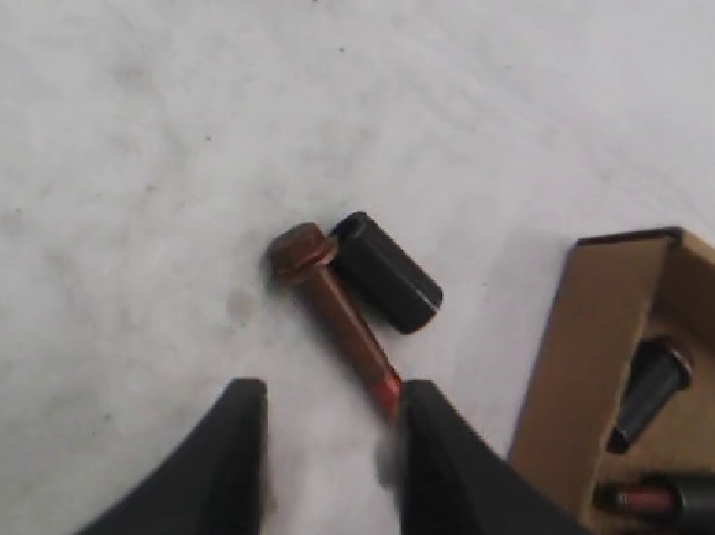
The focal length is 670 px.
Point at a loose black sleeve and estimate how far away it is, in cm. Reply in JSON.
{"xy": [386, 271], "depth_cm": 18.2}
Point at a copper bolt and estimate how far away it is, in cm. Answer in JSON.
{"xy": [333, 305], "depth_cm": 17.8}
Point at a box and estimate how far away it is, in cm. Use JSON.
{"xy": [589, 344], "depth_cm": 20.5}
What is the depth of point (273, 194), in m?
0.185
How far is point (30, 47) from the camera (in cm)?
16.2
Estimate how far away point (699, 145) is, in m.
0.272
